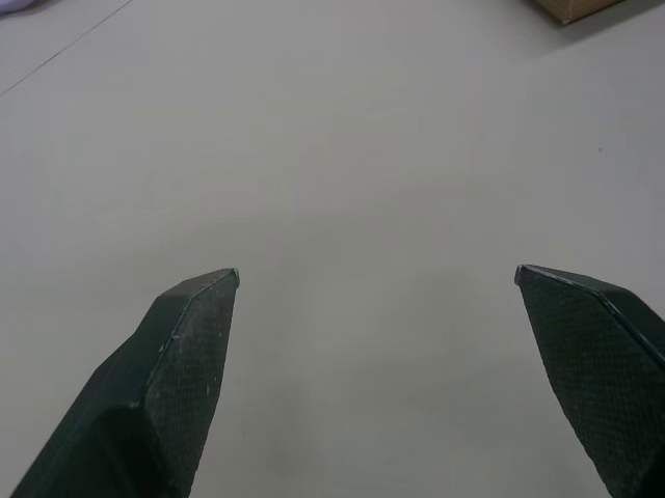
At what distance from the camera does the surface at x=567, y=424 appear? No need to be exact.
That's 7 centimetres.

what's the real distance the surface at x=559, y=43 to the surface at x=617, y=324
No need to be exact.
Best guess: 16 centimetres.

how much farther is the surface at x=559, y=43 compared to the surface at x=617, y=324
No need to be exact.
Roughly 11 centimetres.

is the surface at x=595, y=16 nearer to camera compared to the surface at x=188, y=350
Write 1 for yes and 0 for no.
0

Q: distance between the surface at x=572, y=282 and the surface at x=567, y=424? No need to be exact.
Around 3 centimetres, point to point.

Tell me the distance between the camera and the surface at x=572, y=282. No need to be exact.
Around 8 centimetres.

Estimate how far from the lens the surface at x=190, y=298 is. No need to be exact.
It's about 7 centimetres away.

